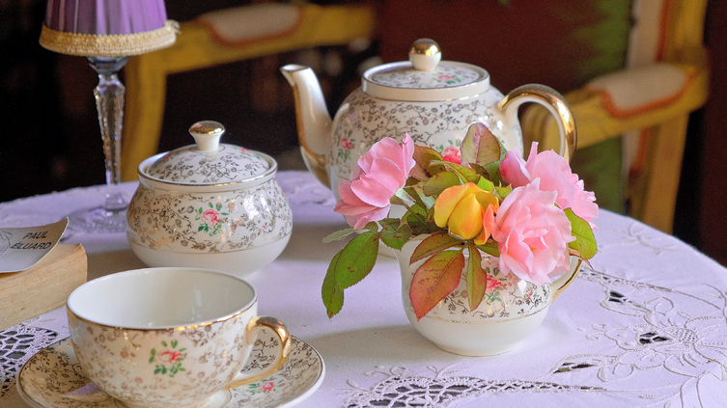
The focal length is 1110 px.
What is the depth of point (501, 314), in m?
0.68
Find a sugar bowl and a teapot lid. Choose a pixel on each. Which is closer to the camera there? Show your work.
Sugar bowl: pixel (209, 207), depth ≈ 76.9 cm
Teapot lid: pixel (425, 77), depth ≈ 85.1 cm
Comparison: 76.9 < 85.1
Closer to the camera: sugar bowl
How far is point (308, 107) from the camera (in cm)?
90.8
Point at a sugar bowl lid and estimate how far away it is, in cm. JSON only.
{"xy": [208, 160], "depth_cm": 78.2}
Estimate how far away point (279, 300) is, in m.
0.77
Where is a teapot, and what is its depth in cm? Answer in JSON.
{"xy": [413, 111], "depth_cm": 82.6}
